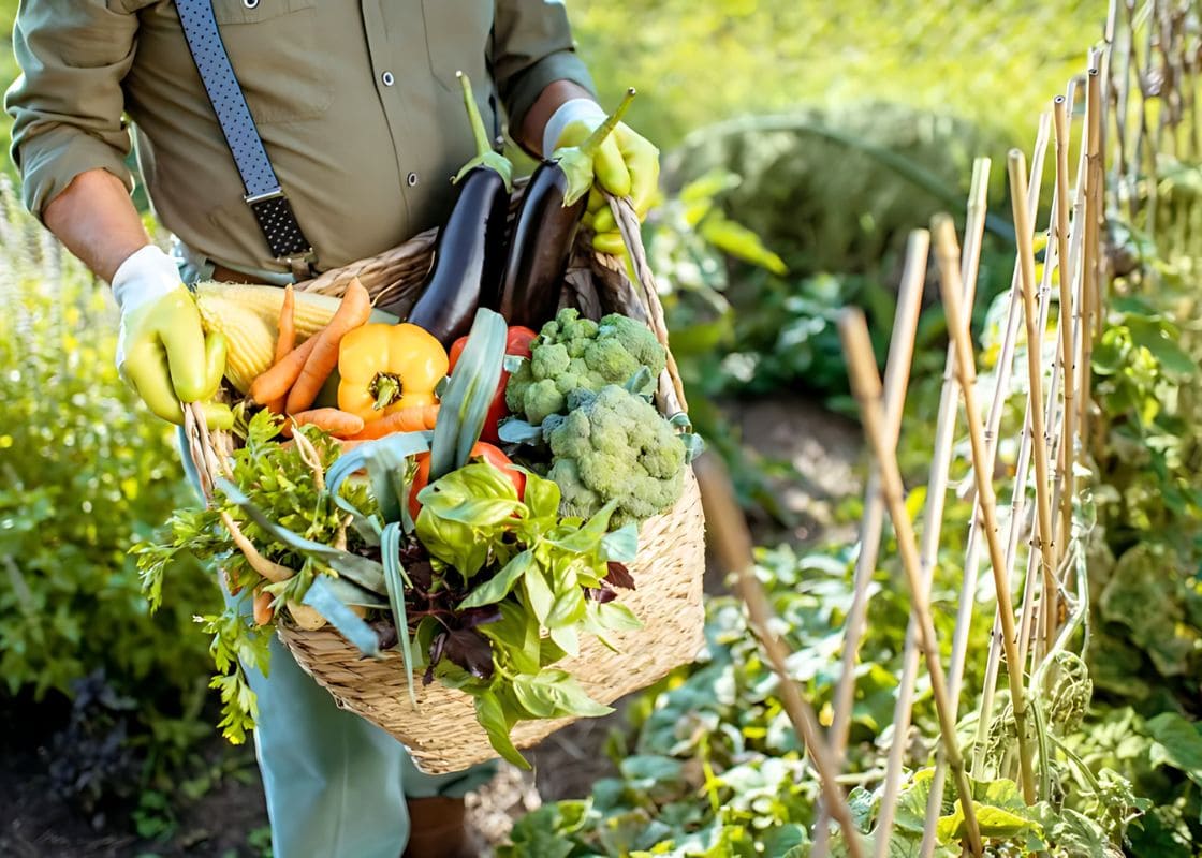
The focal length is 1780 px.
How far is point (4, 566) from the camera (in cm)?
189.9
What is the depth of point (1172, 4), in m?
1.84
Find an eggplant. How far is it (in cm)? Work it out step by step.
Pixel: (468, 240)
Edge pixels: (446, 346), (470, 82)
Span in pixels = √((470 - 446)² + (346 - 82)²) = 265 px
Physical span ≈ 22.6 cm
Distance from the camera = focal length × physical span / span in pixels = 1780 × 22.6 / 265 = 151.8 cm
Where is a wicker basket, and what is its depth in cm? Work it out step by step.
Pixel: (651, 570)
Edge pixels: (473, 762), (613, 200)
Span in pixels = √((613 - 473)² + (762 - 200)²) = 579 px
Physical span ≈ 44.4 cm
Distance from the camera = focal length × physical span / span in pixels = 1780 × 44.4 / 579 = 136.5 cm
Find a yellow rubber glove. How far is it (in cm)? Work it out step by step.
Pixel: (166, 339)
Edge pixels: (132, 255), (211, 428)
Span in pixels = √((211 - 132)² + (428 - 255)²) = 190 px
Physical span ≈ 14.3 cm
Distance from the camera = focal length × physical span / span in pixels = 1780 × 14.3 / 190 = 134.0 cm
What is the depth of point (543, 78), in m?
1.65
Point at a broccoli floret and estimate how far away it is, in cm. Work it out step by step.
Pixel: (581, 361)
Edge pixels: (504, 390), (653, 335)
Span in pixels = √((653 - 504)² + (390 - 335)²) = 159 px
Physical span ≈ 12.1 cm
Distance from the camera = focal length × physical span / span in pixels = 1780 × 12.1 / 159 = 135.5 cm
